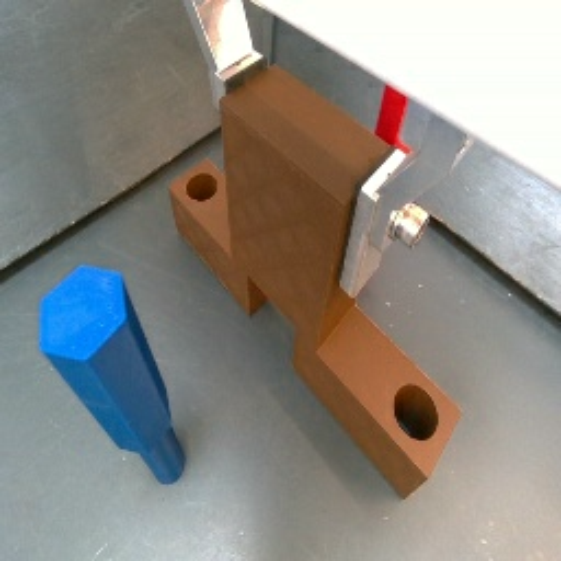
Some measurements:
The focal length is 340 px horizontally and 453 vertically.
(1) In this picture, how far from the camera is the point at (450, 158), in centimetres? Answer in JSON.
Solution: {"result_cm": 9.3}
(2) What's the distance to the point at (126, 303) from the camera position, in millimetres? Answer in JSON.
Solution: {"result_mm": 90}
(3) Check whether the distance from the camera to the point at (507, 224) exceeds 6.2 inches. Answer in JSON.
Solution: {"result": true}
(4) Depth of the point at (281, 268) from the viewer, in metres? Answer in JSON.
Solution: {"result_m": 0.160}
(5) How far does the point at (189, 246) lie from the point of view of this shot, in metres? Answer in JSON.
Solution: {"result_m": 0.230}
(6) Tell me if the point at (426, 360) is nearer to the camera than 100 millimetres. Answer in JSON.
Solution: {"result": false}
